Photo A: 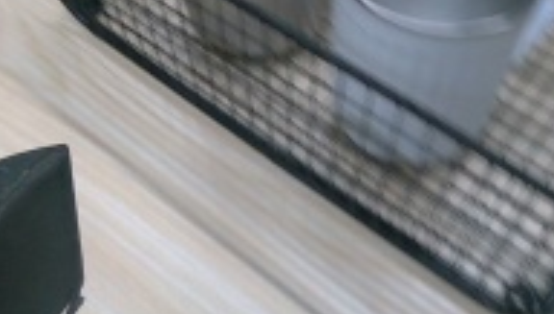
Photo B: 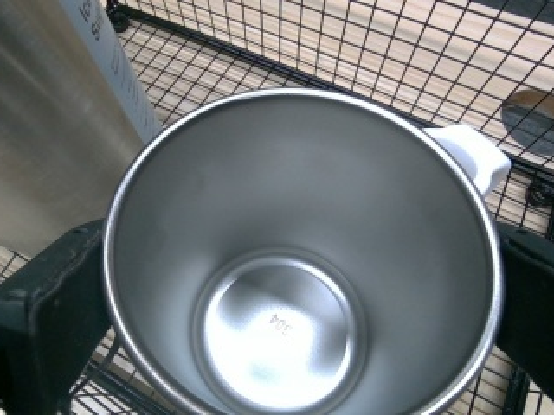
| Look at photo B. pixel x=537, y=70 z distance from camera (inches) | 10 |
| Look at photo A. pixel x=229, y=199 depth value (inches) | 12 |
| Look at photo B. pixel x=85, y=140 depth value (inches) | 4 |
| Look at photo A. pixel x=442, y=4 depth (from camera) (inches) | 11 |
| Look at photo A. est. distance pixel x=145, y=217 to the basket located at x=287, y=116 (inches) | 4 |
